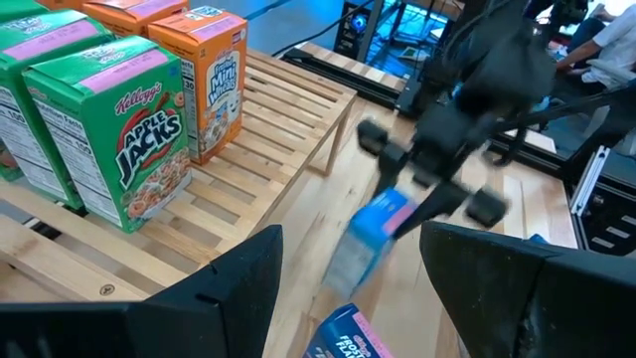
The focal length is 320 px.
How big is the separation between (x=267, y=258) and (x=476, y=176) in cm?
68.4

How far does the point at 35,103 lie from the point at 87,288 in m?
0.121

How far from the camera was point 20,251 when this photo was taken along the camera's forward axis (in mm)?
220

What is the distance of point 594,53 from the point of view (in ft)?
5.854

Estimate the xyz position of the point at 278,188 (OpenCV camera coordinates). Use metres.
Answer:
(-0.042, 0.006, 0.317)

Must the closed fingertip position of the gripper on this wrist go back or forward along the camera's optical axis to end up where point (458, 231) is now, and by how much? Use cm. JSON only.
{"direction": "back", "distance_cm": 2.1}

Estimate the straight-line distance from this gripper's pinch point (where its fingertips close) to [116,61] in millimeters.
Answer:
174

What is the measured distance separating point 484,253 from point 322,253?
418mm

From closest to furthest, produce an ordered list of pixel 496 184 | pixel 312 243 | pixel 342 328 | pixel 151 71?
pixel 151 71, pixel 342 328, pixel 312 243, pixel 496 184

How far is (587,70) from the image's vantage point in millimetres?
1844

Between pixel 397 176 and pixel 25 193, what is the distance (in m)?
0.349

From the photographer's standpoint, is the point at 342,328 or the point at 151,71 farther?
the point at 342,328

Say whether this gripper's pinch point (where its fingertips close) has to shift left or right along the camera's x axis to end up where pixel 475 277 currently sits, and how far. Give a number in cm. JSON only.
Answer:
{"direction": "right", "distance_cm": 2.6}

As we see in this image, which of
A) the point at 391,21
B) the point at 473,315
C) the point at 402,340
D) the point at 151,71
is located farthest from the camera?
the point at 391,21

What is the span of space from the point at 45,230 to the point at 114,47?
15.1 cm

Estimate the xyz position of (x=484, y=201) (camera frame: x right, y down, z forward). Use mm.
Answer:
(166, 20, 326)

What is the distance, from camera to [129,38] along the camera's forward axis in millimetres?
205

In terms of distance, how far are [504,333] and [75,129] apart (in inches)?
8.52

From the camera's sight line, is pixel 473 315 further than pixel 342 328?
No

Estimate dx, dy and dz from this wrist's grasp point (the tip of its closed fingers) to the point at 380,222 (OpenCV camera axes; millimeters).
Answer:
(49, 21, 214)

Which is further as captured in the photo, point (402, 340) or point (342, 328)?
point (402, 340)

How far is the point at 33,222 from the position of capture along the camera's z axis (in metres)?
0.240

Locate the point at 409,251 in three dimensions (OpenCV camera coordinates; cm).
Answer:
(14.4, 11.2, 52.0)

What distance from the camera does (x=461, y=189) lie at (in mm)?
336

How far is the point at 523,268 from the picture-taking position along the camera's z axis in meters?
0.063

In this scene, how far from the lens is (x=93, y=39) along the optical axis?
0.672 feet

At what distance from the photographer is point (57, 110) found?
0.570 feet
